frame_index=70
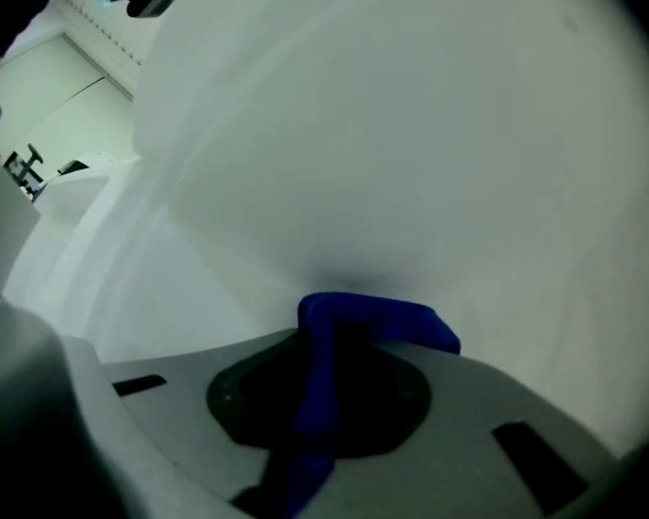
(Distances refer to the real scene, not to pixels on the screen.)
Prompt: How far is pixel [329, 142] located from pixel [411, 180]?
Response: approx. 6.6 cm

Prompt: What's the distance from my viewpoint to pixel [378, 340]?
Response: approx. 8.1 cm

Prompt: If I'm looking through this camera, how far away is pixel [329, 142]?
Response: approx. 10.6 cm

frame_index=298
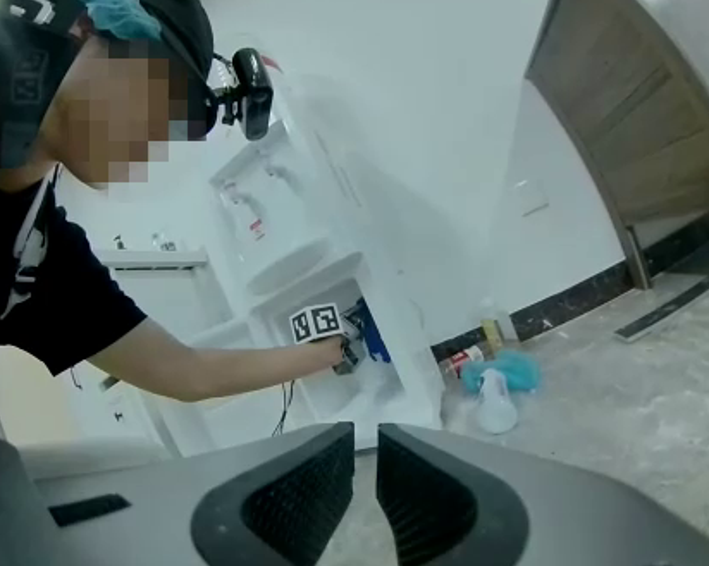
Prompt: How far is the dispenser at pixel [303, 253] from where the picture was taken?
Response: approx. 48.2 cm

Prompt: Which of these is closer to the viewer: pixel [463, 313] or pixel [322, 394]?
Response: pixel [322, 394]

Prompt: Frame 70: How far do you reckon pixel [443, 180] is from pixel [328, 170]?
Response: approx. 9.2 cm

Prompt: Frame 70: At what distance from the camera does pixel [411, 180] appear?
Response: approx. 11.2 cm

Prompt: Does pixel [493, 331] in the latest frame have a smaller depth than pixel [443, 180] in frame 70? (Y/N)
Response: N

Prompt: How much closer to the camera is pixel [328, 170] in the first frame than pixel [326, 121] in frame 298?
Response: 74.2 cm

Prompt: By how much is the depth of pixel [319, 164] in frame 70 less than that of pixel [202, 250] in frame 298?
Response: 97.5 cm

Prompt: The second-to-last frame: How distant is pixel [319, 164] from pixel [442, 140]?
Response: approx. 10.8 cm

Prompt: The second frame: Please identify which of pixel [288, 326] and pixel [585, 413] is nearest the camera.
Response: pixel [585, 413]

